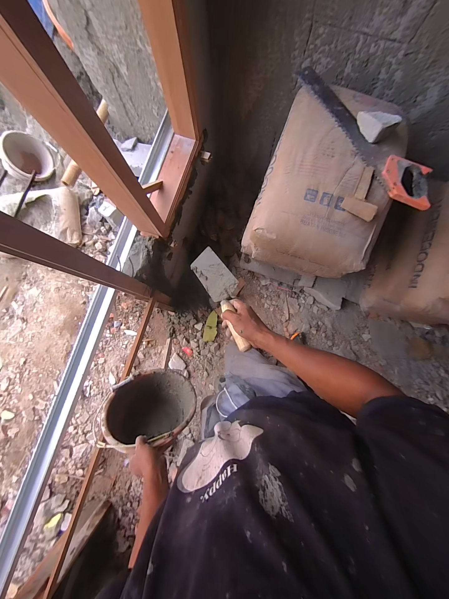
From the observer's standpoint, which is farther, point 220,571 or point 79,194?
point 79,194

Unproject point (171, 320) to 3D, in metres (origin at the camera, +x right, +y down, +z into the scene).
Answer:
(-0.338, 0.135, 1.415)

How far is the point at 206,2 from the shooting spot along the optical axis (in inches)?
27.04

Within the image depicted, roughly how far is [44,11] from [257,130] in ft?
3.92

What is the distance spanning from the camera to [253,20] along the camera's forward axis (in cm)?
71.1

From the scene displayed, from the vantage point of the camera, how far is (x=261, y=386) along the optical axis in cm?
60.6

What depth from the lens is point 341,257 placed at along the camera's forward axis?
0.69 metres

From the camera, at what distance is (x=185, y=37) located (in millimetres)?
595

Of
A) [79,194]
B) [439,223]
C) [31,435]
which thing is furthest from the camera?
[79,194]

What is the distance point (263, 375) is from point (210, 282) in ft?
0.99

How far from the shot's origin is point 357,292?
1292 mm

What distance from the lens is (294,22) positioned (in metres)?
0.68

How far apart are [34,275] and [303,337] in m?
1.82

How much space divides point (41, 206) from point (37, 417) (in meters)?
1.34

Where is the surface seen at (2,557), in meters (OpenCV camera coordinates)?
(-0.758, 0.881, 0.762)

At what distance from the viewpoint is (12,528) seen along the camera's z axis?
0.78 m

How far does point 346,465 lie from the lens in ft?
0.64

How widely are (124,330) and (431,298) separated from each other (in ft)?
4.90

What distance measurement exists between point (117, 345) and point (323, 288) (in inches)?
50.82

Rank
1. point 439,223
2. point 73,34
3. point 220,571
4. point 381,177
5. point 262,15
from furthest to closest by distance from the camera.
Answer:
point 73,34, point 439,223, point 262,15, point 381,177, point 220,571

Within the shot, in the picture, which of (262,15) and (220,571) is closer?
(220,571)

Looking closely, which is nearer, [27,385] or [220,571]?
[220,571]

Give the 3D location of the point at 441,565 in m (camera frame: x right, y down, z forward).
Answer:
(0.120, 0.148, 0.124)
